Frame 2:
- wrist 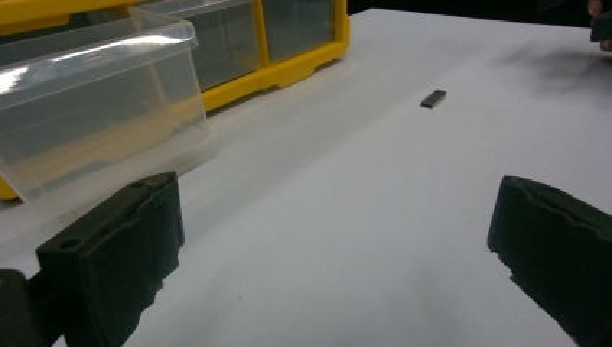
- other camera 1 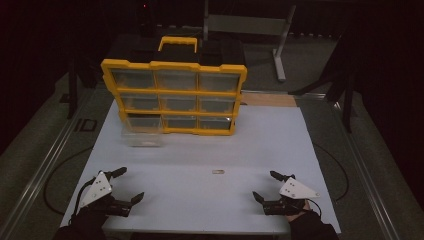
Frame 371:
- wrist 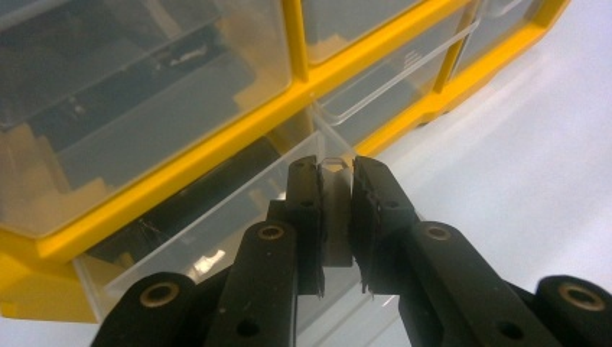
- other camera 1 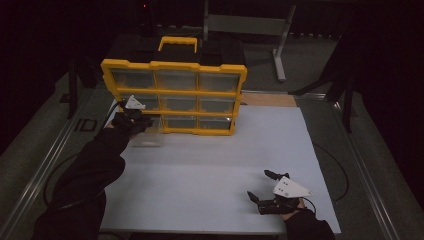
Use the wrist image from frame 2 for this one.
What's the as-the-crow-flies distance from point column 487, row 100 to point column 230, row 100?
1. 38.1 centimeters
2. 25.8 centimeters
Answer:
2
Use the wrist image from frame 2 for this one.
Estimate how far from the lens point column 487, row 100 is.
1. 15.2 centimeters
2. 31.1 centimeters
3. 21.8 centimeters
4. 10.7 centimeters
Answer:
2
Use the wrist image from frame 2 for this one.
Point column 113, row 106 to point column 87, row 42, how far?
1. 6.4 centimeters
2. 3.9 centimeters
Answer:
1
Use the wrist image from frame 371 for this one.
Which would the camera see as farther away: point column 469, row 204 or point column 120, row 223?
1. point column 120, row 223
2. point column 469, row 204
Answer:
2
